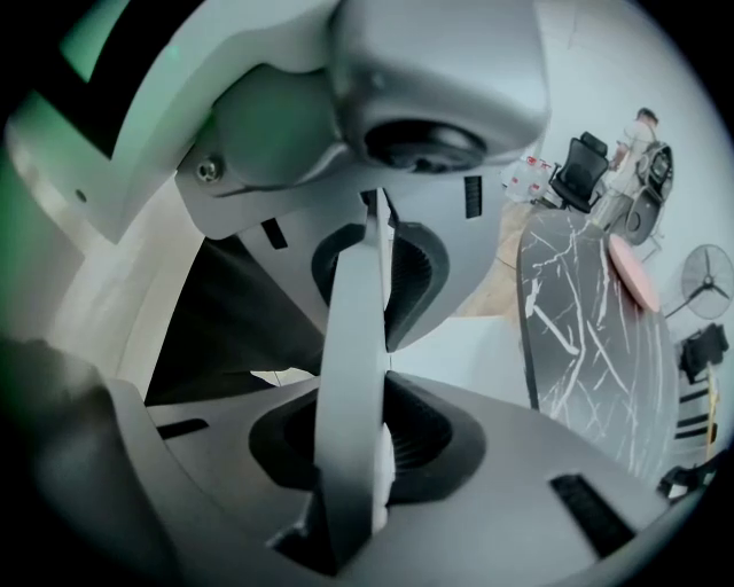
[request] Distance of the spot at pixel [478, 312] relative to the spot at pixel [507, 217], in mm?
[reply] Roughly 1216mm in a straight line.
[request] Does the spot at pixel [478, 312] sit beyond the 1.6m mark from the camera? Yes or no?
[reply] No.
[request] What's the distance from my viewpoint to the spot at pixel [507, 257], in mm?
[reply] Approximately 1120mm.
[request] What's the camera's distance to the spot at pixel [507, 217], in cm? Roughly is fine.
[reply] I'd estimate 138cm.
